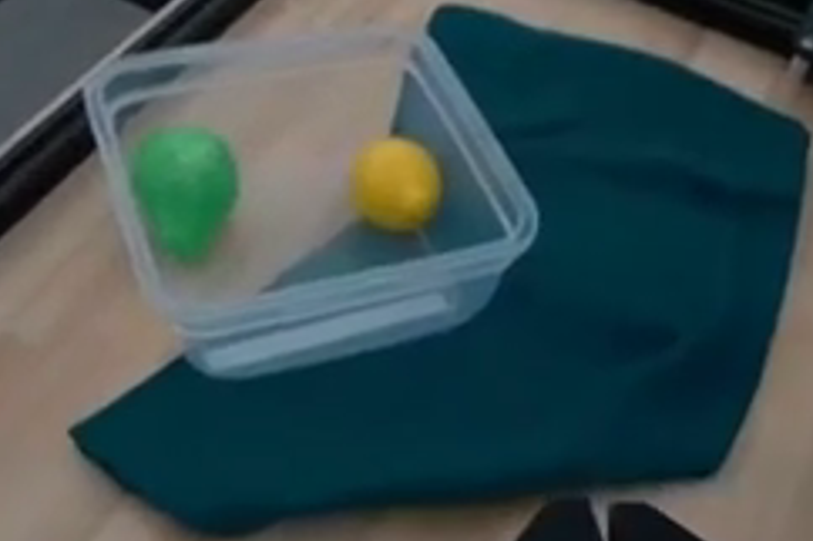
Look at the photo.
**one word, left or right: which side of the lemon @ x=398, y=183 is the green ball @ x=186, y=186 on in the picture?**
left

**Is the lemon @ x=398, y=183 skinnier than 1 in? Answer yes or no.**
No.

